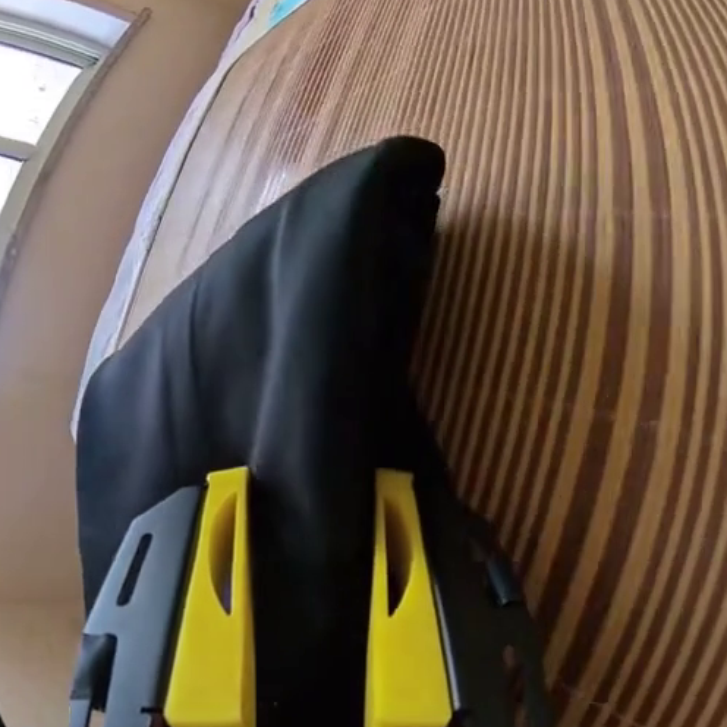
Pixel <642, 260> and pixel <6, 220>: which of them is farther from the lens? pixel <6, 220>
How much distance separates the camera from pixel <27, 485> in m? Number only. 1.110
Which is closest to the camera between pixel <10, 173> and pixel <666, 425>? pixel <666, 425>
What is the distance between the camera and pixel <600, 390> in m? Number only. 0.150
what depth is pixel <589, 318> at
Answer in m. Number only. 0.163
What distance separates pixel <27, 485> from pixel <10, 173> in m? Number only. 1.207
